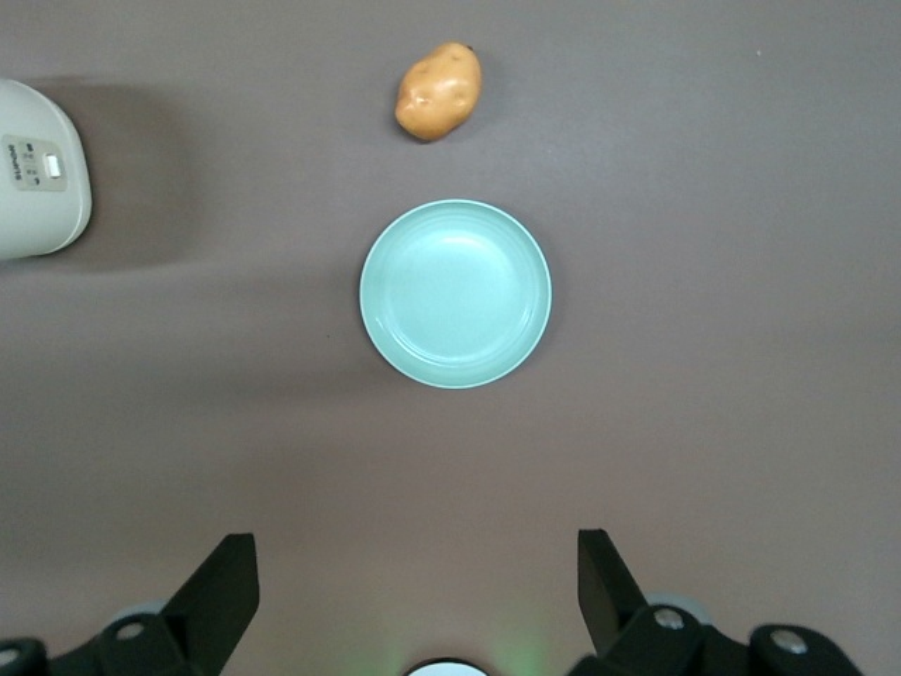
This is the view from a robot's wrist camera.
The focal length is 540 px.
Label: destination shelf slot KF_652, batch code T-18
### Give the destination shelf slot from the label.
The destination shelf slot is KF_652.

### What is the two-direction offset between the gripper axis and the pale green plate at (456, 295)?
7 mm right, 46 mm up

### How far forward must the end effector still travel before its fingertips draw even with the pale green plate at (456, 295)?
418 mm

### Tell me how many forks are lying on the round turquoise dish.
There are no forks on the turquoise dish; it is empty.

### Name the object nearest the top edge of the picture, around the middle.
It is a potato.

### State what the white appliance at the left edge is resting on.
on the grey surface

